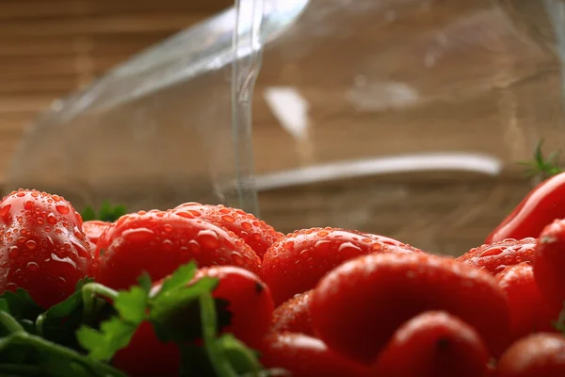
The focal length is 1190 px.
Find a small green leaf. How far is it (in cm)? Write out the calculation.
Location: (105, 338)
Edges: (82, 346), (137, 327)
Span in pixels = sqrt((137 - 82)^2 + (346 - 327)^2) = 58 px
Physical span: about 1.1 cm
Depth = focal length * physical span / span in pixels = 1190 * 1.1 / 58 = 22.6 cm
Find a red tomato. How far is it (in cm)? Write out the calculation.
Location: (400, 298)
Edges: (310, 305), (504, 296)
Span in pixels = sqrt((504 - 310)^2 + (305 - 296)^2) = 194 px
Physical span: about 3.7 cm
Depth = focal length * physical span / span in pixels = 1190 * 3.7 / 194 = 22.7 cm
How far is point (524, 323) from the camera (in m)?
0.25
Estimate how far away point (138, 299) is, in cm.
22.6
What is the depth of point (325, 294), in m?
0.23
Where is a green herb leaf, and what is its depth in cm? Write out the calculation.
Location: (177, 279)
Edges: (153, 298), (195, 265)
Span in pixels = sqrt((195 - 153)^2 + (298 - 265)^2) = 53 px
Physical span: about 1.0 cm
Depth = focal length * physical span / span in pixels = 1190 * 1.0 / 53 = 22.5 cm
